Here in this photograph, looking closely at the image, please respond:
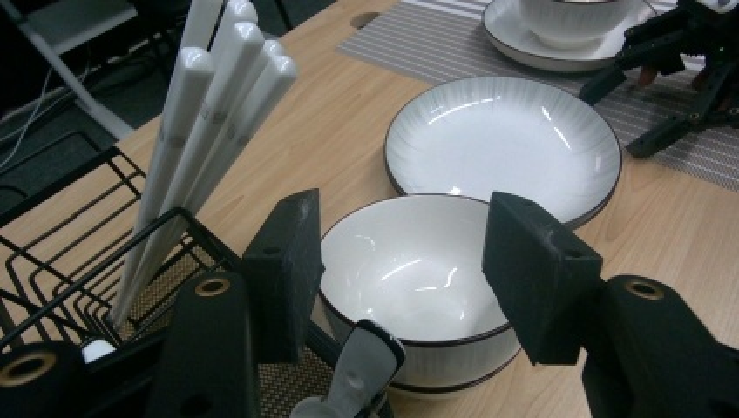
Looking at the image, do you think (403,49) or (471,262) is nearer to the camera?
(471,262)

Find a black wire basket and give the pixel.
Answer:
[61,262]

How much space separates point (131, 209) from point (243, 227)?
0.123 m

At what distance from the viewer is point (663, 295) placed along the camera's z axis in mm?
67

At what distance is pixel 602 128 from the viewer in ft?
0.994

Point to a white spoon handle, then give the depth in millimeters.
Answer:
[363, 366], 110 millimeters

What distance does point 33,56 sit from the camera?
5.186ft

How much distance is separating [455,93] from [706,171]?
0.709 feet

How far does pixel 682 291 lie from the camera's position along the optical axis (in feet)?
0.826

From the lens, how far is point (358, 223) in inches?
8.94

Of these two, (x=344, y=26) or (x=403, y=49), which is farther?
(x=344, y=26)

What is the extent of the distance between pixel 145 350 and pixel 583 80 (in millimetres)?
451

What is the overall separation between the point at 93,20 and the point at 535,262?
1927mm

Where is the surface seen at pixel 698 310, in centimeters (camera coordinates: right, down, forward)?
(21.3, 6.6, 24.4)

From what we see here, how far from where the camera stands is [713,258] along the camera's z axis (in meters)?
0.263

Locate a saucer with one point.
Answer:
(541, 53)

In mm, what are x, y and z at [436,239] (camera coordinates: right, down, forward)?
(42, 19, 237)

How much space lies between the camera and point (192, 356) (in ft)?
0.180

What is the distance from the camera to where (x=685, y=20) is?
309mm

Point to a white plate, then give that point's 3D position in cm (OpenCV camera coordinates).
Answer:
[504, 138], at (12.2, -6.5, 34.2)

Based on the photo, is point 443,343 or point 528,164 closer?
point 443,343
